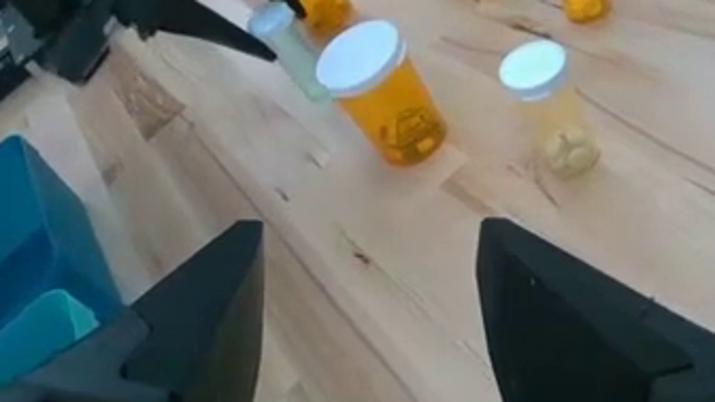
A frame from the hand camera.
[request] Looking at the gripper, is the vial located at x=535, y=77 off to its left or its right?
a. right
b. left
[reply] a
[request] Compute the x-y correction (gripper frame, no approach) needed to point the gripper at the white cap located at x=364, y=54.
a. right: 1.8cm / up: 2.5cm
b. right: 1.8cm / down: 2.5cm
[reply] b
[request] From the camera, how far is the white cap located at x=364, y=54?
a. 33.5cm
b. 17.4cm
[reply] a
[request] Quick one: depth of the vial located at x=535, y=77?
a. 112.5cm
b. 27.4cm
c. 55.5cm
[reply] b
